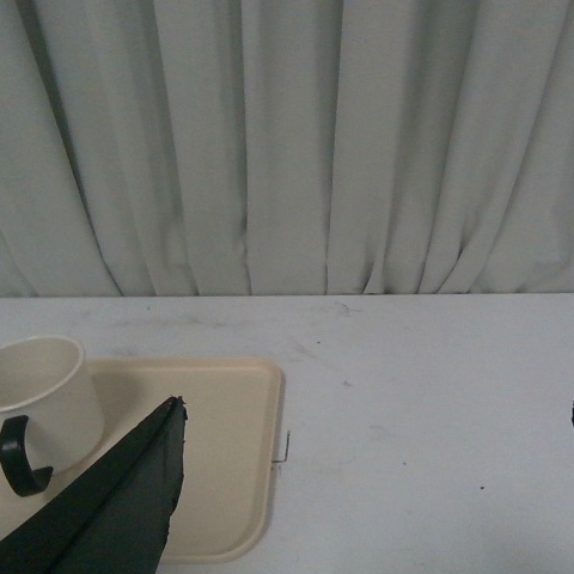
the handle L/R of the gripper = left
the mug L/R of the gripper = left
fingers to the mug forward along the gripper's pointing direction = 190 millimetres
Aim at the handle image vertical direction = down
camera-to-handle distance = 332 millimetres
